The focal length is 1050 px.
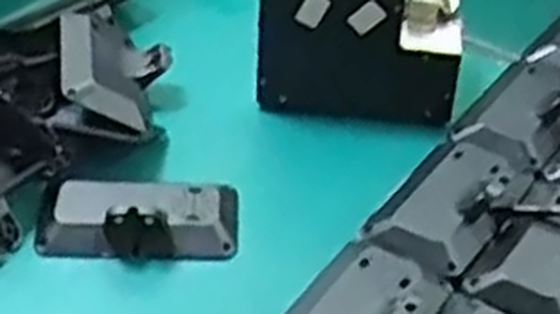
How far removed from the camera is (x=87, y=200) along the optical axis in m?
0.844

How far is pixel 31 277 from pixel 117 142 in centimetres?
16.4

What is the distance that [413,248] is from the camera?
0.818 m

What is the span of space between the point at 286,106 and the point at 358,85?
0.071 m

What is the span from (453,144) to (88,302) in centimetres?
35.0

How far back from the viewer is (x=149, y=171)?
3.039ft

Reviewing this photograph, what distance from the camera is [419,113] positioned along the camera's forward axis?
0.974m

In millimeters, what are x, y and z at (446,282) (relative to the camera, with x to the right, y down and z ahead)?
(125, 95, 791)

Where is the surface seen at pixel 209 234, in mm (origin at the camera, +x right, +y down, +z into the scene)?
(-55, 60, 823)

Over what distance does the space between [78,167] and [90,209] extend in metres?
0.091

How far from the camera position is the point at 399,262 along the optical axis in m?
0.781

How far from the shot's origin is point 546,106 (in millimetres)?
956

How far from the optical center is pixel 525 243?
0.809 meters

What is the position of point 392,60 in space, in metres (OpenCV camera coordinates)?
(0.101, -0.087, 0.944)

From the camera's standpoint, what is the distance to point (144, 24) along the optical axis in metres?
1.191

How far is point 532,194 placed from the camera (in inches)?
35.32
